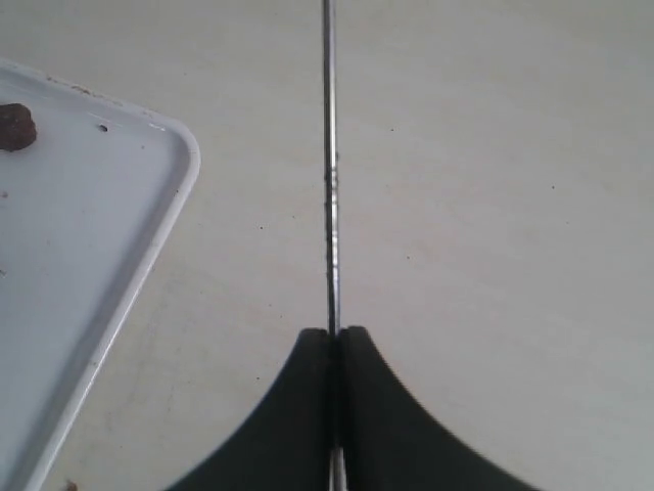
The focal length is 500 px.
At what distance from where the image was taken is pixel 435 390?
27.2cm

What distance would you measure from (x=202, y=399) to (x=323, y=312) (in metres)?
0.078

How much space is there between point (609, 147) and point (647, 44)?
91 mm

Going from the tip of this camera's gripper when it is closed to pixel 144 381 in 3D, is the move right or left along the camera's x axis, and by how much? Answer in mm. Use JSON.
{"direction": "left", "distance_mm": 97}

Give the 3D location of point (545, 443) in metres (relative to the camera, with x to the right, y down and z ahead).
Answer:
(0.115, 0.113, 0.265)

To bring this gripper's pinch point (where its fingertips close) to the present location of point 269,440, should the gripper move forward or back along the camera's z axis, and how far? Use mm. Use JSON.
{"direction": "back", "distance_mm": 47}

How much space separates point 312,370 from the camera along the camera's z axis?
0.095 meters

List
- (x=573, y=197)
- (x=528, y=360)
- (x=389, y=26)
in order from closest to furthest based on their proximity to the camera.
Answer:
(x=528, y=360) < (x=573, y=197) < (x=389, y=26)

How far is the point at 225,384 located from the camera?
27.0 cm

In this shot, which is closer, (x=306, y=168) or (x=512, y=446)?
(x=512, y=446)

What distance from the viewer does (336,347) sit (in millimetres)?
106

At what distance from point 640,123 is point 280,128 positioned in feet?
0.768

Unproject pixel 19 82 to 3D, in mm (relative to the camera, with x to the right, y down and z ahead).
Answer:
(-194, -91, 324)

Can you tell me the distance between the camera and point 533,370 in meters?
0.277

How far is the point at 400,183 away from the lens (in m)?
0.312

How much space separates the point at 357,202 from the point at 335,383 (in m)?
0.205

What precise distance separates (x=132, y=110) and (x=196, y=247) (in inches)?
3.82

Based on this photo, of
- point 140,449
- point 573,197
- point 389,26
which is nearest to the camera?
point 140,449

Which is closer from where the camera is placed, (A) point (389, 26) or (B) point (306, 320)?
(B) point (306, 320)

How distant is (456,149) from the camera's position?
0.321m

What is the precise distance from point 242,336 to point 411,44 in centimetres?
22.3

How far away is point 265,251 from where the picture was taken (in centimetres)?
29.5

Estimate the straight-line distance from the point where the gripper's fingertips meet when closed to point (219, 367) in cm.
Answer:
16.9

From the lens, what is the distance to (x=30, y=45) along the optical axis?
33.6 centimetres

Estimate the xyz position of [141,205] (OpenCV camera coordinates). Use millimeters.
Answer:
(-109, -12, 300)

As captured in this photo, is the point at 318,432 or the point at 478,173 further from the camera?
the point at 478,173

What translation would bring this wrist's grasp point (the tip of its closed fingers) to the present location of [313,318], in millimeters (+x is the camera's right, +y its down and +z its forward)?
(-8, 18, 162)
